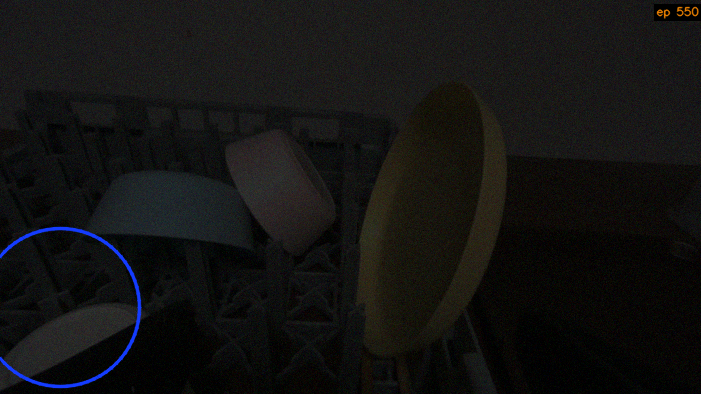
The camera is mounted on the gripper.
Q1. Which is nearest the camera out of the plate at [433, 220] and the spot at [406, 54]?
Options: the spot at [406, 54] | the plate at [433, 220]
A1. the plate at [433, 220]

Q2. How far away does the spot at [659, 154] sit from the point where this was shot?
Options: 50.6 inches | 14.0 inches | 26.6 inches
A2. 26.6 inches

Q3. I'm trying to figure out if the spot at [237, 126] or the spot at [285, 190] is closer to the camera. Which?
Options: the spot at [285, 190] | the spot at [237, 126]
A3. the spot at [285, 190]

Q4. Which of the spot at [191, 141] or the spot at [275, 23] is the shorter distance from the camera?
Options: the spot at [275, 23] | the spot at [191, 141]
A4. the spot at [191, 141]

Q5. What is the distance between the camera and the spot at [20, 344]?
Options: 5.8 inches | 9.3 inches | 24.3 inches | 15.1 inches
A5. 5.8 inches

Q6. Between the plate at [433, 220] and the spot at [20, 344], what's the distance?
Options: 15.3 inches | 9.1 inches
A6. 9.1 inches

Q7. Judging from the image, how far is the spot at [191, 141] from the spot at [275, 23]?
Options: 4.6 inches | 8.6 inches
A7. 8.6 inches

